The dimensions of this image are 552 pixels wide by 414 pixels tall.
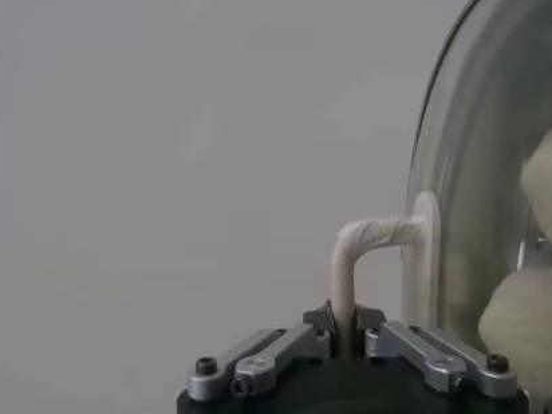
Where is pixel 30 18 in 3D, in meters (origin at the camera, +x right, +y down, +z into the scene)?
(-0.286, -0.220, 0.542)

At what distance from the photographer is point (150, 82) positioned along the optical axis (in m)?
0.53

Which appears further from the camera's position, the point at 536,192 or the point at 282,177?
the point at 282,177

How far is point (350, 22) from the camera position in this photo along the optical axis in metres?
0.52

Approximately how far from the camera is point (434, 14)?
0.51 meters

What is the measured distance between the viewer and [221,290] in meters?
0.50

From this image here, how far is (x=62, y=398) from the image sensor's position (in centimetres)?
49.1

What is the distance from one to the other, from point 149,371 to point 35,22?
16.65 inches

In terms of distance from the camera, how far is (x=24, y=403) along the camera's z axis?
1.621 ft

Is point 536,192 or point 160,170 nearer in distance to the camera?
point 536,192

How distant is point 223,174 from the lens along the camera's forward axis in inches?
20.11

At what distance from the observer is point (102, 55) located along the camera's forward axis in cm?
53.4

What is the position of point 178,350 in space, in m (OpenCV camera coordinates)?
(-0.105, 0.156, 0.489)

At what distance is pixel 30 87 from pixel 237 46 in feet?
0.80

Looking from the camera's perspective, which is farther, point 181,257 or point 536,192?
point 181,257

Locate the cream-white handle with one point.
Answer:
[373, 240]

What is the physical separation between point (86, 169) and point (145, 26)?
0.18 meters

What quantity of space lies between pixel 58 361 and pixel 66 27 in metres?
0.38
